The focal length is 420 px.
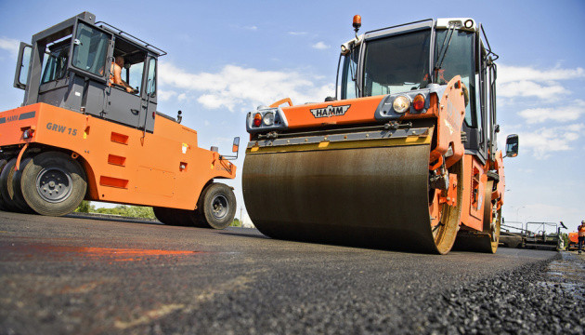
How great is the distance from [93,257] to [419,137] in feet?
9.01

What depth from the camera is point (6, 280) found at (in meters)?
1.15

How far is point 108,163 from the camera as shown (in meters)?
6.27

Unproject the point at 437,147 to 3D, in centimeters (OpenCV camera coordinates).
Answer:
(130, -18, 371)

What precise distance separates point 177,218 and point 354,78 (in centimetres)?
497

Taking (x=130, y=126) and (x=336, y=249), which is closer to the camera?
(x=336, y=249)

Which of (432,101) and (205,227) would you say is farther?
(205,227)

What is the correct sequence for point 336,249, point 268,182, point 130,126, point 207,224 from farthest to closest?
point 207,224 → point 130,126 → point 268,182 → point 336,249

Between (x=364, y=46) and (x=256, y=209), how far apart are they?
2665 millimetres

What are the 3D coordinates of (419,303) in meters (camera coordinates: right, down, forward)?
(0.45, 0.48, 1.47)

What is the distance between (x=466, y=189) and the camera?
4789 millimetres

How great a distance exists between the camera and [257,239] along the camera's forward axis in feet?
14.3

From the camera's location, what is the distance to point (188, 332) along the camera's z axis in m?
0.92

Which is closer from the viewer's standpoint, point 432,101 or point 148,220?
point 432,101

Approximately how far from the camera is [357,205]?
149 inches

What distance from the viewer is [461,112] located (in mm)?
4574

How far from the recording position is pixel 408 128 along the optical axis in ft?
12.3

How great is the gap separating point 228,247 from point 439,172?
216cm

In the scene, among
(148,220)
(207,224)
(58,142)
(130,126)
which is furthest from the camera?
(148,220)

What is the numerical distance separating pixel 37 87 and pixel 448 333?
7490 millimetres

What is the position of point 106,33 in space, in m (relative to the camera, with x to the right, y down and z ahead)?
(-3.01, -2.16, 6.73)

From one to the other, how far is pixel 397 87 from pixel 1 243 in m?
4.34

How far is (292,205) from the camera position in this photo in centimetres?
422
